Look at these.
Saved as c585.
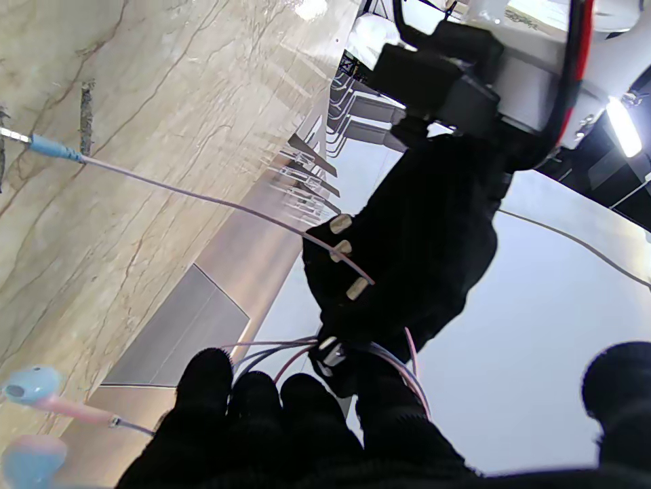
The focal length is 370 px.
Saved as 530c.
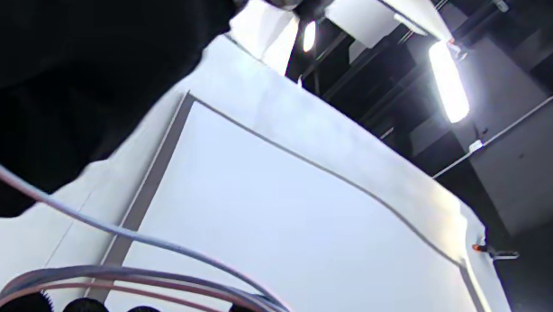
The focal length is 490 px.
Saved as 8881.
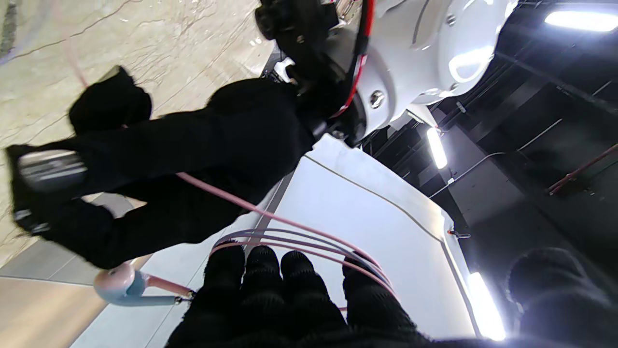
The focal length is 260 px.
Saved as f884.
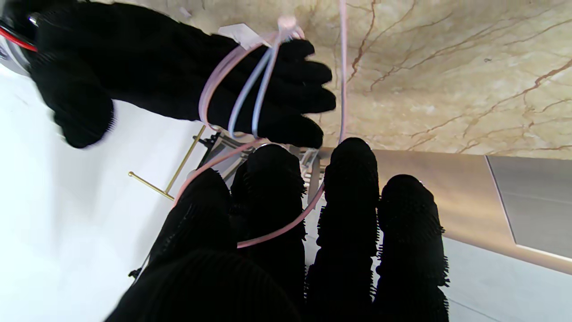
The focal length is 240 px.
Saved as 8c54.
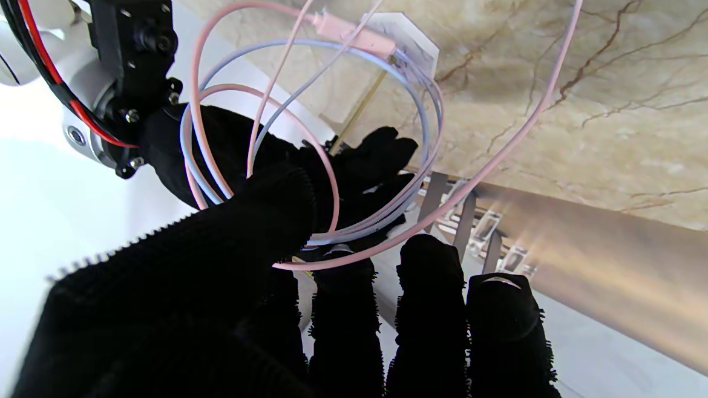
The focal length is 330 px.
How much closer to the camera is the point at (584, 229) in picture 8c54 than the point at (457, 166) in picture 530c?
3434 millimeters.

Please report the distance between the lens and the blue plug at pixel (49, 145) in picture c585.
Approximately 186 millimeters.

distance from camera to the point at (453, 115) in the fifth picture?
Approximately 441 millimeters.

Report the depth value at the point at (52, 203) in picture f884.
Approximately 1238 millimeters.

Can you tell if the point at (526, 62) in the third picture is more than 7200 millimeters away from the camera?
No.

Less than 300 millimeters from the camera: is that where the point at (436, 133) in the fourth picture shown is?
No.

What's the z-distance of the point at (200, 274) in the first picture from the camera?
Approximately 586 millimeters.

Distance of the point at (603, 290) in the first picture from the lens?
Approximately 1001 millimeters.

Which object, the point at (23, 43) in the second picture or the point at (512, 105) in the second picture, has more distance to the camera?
The point at (512, 105) in the second picture.

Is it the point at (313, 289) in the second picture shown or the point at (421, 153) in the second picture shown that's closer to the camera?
The point at (313, 289) in the second picture shown.

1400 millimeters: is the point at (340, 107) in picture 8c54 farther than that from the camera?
No.

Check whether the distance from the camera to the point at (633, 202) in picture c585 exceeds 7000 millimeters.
No.

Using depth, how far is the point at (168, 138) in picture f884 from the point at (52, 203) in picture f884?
Approximately 663 millimeters.

